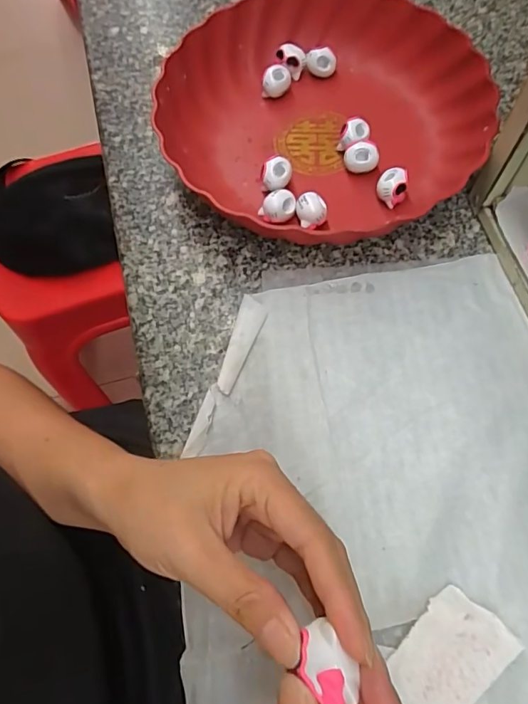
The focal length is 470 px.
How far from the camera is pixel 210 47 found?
0.389m

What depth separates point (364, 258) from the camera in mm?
341

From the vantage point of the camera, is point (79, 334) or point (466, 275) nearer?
point (466, 275)

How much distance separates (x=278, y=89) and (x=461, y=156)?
0.533 ft

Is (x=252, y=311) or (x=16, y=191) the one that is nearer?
(x=252, y=311)

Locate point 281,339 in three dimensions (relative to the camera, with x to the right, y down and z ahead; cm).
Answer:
(1.2, -0.9, 31.7)

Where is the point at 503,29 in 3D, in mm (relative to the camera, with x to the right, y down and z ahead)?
(222, -298, 430)

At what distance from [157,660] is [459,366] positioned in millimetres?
294

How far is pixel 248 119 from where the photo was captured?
15.95 inches

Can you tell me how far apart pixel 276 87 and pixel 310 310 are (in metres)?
0.207

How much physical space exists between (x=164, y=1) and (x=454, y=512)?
534mm

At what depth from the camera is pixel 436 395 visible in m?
0.295

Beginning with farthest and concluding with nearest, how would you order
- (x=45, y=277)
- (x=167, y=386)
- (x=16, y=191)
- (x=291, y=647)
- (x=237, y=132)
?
1. (x=45, y=277)
2. (x=16, y=191)
3. (x=237, y=132)
4. (x=167, y=386)
5. (x=291, y=647)

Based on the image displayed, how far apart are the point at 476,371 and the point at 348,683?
206mm

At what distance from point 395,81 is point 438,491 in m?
0.339

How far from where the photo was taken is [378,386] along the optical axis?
300mm

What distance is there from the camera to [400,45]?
0.388 metres

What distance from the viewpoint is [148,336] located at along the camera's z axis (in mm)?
327

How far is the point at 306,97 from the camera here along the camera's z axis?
420 millimetres

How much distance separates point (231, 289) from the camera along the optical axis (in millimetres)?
337

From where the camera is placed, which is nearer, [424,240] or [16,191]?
[424,240]

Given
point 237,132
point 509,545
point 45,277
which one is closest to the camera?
point 509,545

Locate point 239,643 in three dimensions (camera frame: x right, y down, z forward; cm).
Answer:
(-1.3, 15.4, 25.0)
